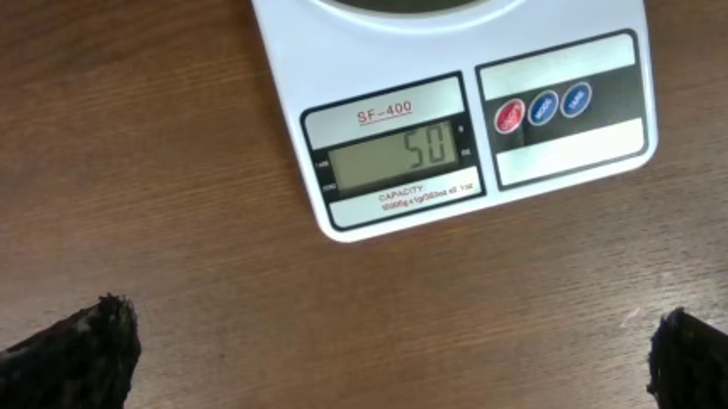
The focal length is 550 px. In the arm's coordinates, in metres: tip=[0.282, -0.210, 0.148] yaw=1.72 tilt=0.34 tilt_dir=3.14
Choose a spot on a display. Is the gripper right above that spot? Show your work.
Display: at (416, 150)
Spot straight below the gripper: (384, 183)
Gap right in the image ≈ 0.013 m
Gap up in the image ≈ 0.014 m
Image right, in the arm's axes = (cos(yaw), sin(yaw)) = (cos(1.72), sin(1.72)) = (-0.149, 0.989)
Image up, in the arm's axes = (-sin(yaw), cos(yaw)) = (-0.989, -0.149)
Move = gap right × image right + gap up × image up = 0.013 × (-0.149, 0.989) + 0.014 × (-0.989, -0.149) = (-0.016, 0.011) m
Target = tip + move = (0.282, -0.210) + (-0.016, 0.011) = (0.266, -0.199) m
Length of the move = √((-0.016)² + 0.011²) = 0.019 m
Lined up (within 0.02 m)? 0.019 < 0.02, so yes
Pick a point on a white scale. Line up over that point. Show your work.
White scale: at (462, 114)
Spot straight below the gripper: (384, 183)
Gap right in the image ≈ 0.032 m
Gap up in the image ≈ 0.030 m
Image right, in the arm's axes = (cos(yaw), sin(yaw)) = (cos(1.72), sin(1.72)) = (-0.149, 0.989)
Image up, in the arm's axes = (-sin(yaw), cos(yaw)) = (-0.989, -0.149)
Move = gap right × image right + gap up × image up = 0.032 × (-0.149, 0.989) + 0.030 × (-0.989, -0.149) = (-0.034, 0.027) m
Target = tip + move = (0.282, -0.210) + (-0.034, 0.027) = (0.248, -0.183) m
Length of the move = √((-0.034)² + 0.027²) = 0.043 m
Lined up already (within 0.02 m)? 0.043 ≥ 0.02, so no
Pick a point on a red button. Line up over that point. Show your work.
Red button: at (511, 114)
Spot straight below the gripper: (384, 183)
Gap right in the image ≈ 0.053 m
Gap up in the image ≈ 0.029 m
Image right, in the arm's axes = (cos(yaw), sin(yaw)) = (cos(1.72), sin(1.72)) = (-0.149, 0.989)
Image up, in the arm's axes = (-sin(yaw), cos(yaw)) = (-0.989, -0.149)
Move = gap right × image right + gap up × image up = 0.053 × (-0.149, 0.989) + 0.029 × (-0.989, -0.149) = (-0.037, 0.048) m
Target = tip + move = (0.282, -0.210) + (-0.037, 0.048) = (0.245, -0.162) m
Length of the move = √((-0.037)² + 0.048²) = 0.061 m
Lined up already (within 0.02 m)? 0.061 ≥ 0.02, so no
